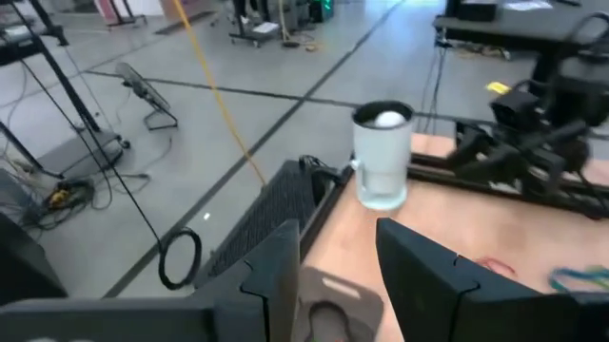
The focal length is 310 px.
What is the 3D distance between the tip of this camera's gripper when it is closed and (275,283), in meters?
0.05

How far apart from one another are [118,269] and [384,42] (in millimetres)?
3652

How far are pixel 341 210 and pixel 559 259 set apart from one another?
0.37 metres

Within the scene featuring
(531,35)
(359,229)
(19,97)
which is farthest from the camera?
(19,97)

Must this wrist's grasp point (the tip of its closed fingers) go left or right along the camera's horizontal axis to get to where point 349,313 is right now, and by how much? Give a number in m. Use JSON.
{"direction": "right", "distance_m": 0.054}

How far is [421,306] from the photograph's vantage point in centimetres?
7.3

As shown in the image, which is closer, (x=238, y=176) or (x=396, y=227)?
(x=396, y=227)

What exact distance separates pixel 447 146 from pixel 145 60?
4.71 metres

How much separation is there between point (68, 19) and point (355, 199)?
25.535 feet

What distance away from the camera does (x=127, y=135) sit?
2.76 m

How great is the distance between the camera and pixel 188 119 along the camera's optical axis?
9.370 feet

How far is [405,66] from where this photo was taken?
10.492 ft

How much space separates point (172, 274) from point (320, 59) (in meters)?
2.90

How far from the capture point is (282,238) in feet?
0.28

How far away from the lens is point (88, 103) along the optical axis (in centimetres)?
327.4

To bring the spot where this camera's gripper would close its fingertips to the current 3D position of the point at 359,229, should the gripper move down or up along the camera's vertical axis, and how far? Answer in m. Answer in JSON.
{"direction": "down", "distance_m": 0.087}

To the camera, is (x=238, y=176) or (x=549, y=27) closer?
(x=549, y=27)

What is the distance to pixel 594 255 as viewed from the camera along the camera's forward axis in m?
0.49

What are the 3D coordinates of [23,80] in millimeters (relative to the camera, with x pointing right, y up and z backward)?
(-3633, 1204, -3907)

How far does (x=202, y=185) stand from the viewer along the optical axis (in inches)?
82.79

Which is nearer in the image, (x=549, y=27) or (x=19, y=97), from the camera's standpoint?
(x=549, y=27)

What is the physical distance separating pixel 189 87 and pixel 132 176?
149.9 cm

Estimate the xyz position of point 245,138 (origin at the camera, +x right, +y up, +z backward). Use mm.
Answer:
(-495, 292, -2504)

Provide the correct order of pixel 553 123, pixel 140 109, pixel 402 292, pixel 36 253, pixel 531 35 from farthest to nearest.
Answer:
pixel 140 109 → pixel 36 253 → pixel 531 35 → pixel 553 123 → pixel 402 292

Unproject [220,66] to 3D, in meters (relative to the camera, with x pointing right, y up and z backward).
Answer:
(-1.069, 1.323, -3.785)

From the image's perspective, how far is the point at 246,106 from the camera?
9.554 ft

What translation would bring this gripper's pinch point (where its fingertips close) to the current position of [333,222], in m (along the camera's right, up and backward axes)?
(0.042, -0.077, -0.501)
